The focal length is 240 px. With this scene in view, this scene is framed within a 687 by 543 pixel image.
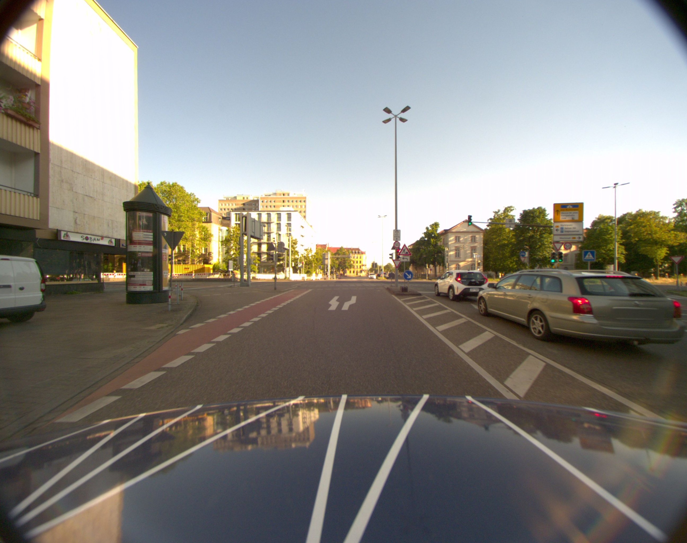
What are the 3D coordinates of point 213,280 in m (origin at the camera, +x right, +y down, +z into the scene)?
(-18.45, 0.95, 33.81)

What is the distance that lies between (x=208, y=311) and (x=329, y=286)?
14.3 metres

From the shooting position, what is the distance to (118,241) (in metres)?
16.2

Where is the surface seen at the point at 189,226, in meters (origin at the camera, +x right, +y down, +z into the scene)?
(-32.74, -10.13, 50.93)

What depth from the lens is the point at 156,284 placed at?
1064 cm

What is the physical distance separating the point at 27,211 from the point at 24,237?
42.2 inches

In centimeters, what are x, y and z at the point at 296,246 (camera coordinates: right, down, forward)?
(-1245, -697, 6205)

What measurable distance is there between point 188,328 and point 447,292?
36.1 feet

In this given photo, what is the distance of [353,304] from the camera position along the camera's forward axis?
11.0 meters

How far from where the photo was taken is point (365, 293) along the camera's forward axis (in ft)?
54.9

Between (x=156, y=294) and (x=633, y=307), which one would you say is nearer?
(x=633, y=307)

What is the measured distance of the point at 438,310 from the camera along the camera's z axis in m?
9.28

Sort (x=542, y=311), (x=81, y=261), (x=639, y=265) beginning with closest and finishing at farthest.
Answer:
(x=542, y=311)
(x=81, y=261)
(x=639, y=265)

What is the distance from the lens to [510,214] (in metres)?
59.3

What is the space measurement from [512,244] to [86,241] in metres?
72.7

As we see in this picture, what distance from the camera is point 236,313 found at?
9.69 m

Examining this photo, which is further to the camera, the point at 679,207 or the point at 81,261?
the point at 679,207

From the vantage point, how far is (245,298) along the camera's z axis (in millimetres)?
14917

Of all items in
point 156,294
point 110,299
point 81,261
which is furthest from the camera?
point 81,261

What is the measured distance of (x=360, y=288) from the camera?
70.2 feet

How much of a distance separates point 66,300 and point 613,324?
20.5 meters

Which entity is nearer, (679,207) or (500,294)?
(500,294)

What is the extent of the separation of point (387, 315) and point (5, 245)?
15.4 m
